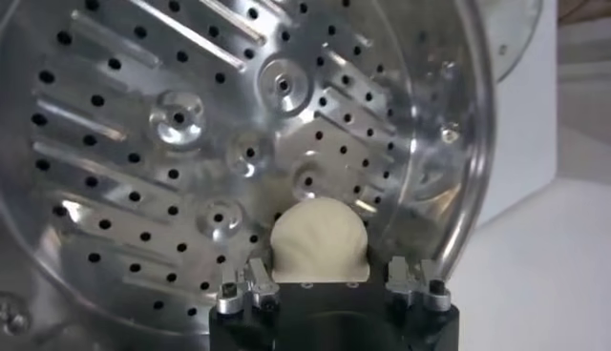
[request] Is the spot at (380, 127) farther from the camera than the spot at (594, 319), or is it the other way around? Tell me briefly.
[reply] Probably the spot at (594, 319).
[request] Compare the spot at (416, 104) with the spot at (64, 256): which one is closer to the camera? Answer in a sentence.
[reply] The spot at (64, 256) is nearer.
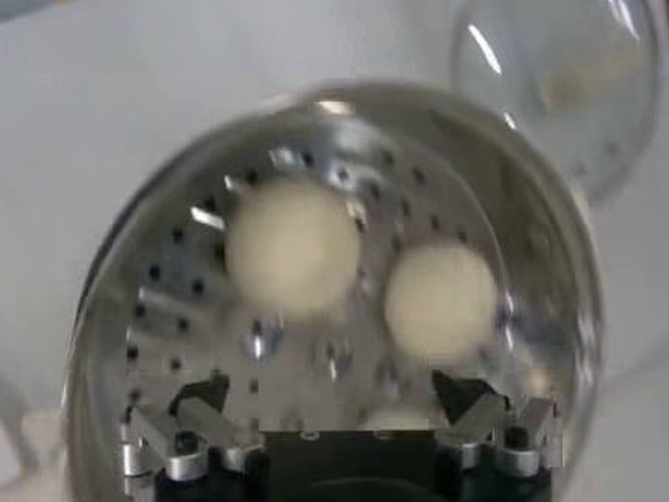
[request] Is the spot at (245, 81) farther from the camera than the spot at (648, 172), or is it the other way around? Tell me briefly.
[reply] Probably the spot at (648, 172).
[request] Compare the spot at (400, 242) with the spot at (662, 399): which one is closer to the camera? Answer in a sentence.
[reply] The spot at (400, 242) is nearer.
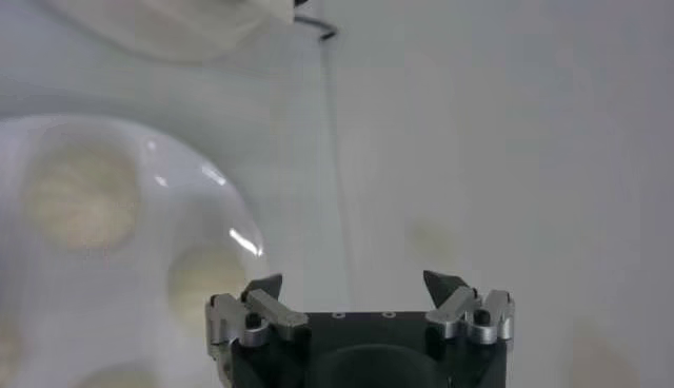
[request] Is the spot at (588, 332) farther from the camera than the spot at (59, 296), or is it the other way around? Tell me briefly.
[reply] Probably the spot at (588, 332).
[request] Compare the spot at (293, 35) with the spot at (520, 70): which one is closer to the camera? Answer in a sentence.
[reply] The spot at (520, 70) is nearer.
